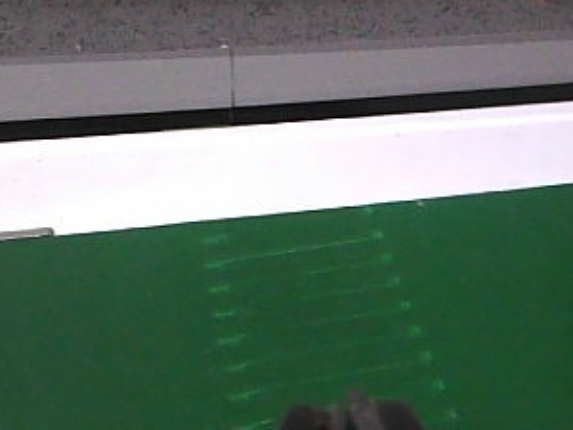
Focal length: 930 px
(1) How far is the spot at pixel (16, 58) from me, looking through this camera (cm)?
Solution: Approx. 55.8 centimeters
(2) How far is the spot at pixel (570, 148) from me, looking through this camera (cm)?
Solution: Approx. 58.7 centimeters
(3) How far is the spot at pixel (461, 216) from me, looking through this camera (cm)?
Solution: Approx. 42.6 centimeters
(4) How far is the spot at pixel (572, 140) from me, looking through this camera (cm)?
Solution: Approx. 59.4 centimeters
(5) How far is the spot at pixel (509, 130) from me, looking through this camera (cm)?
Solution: Approx. 60.2 centimeters
